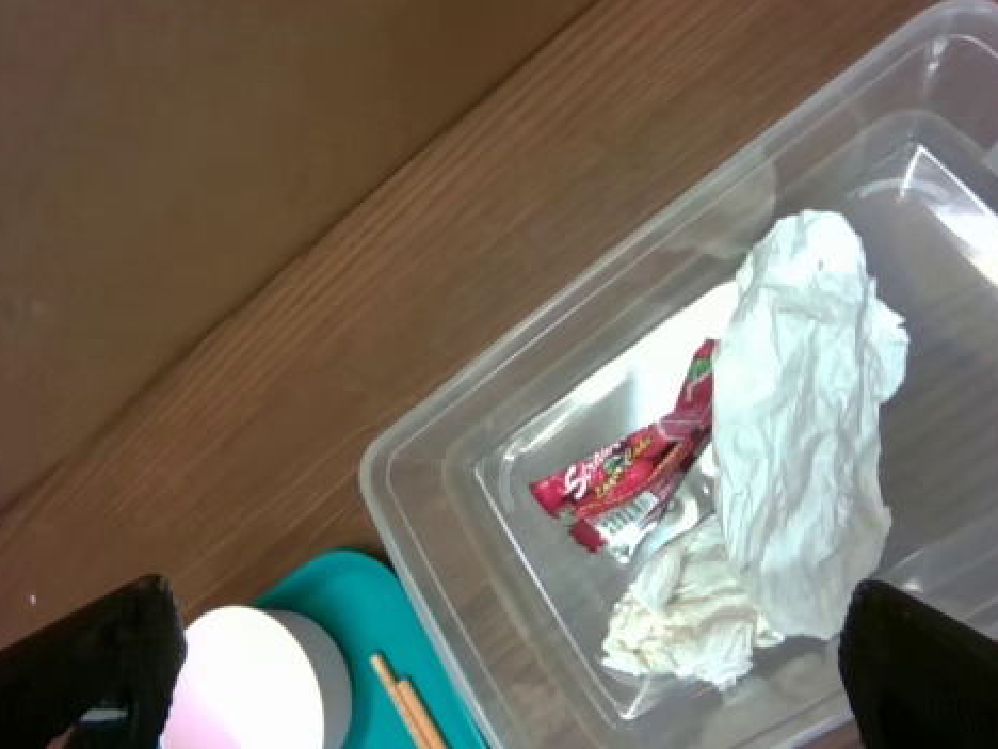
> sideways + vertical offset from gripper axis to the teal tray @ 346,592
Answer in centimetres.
Left 10 centimeters and down 24 centimeters
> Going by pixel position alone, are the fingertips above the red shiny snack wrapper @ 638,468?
No
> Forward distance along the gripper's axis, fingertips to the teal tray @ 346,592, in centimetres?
26 centimeters
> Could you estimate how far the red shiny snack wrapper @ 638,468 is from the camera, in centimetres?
33 centimeters
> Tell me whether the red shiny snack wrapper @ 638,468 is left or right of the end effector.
Right
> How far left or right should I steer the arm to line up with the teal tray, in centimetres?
Left 10 centimeters
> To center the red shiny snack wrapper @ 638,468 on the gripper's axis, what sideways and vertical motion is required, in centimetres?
Right 6 centimeters and down 11 centimeters
